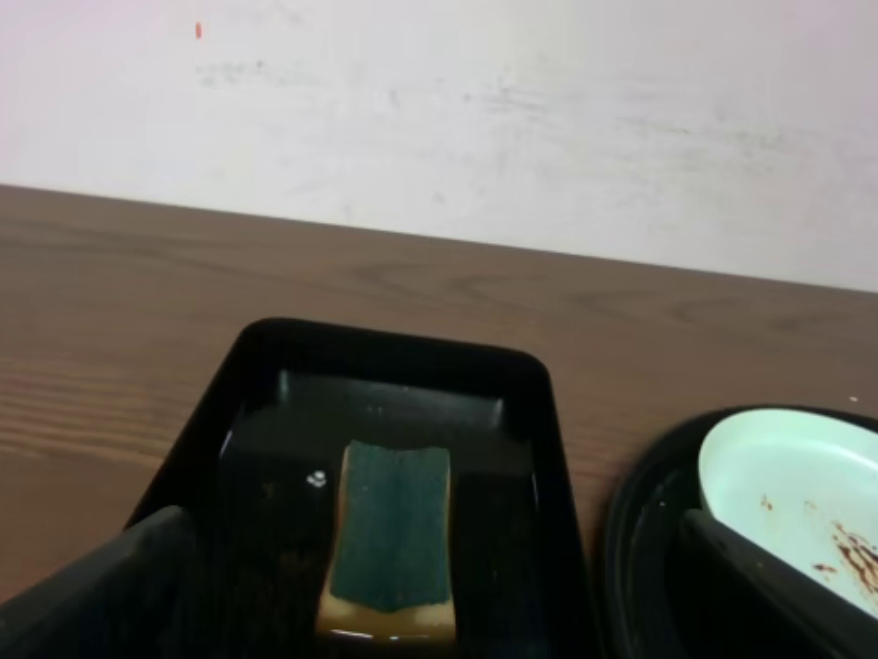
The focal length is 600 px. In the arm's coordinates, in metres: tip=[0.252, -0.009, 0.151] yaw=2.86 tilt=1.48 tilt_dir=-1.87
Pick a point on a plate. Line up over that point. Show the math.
Plate: at (862, 513)
Going straight down, the gripper lands: below the picture
Gap right in the picture ≈ 0.270 m
Gap up in the picture ≈ 0.170 m
Picture right, in the arm's axes = (cos(yaw), sin(yaw)) = (cos(2.86), sin(2.86)) = (-0.961, 0.278)
Picture up, in the arm's axes = (-sin(yaw), cos(yaw)) = (-0.278, -0.961)
Move = gap right × picture right + gap up × picture up = 0.270 × (-0.961, 0.278) + 0.170 × (-0.278, -0.961) = (-0.307, -0.088) m
New position = tip + move = (0.252, -0.009) + (-0.307, -0.088) = (-0.055, -0.097) m
Length of the move = √((-0.307)² + (-0.088)²) = 0.319 m
Lined up to begin with (within 0.02 m)? 0.319 ≥ 0.02, so no
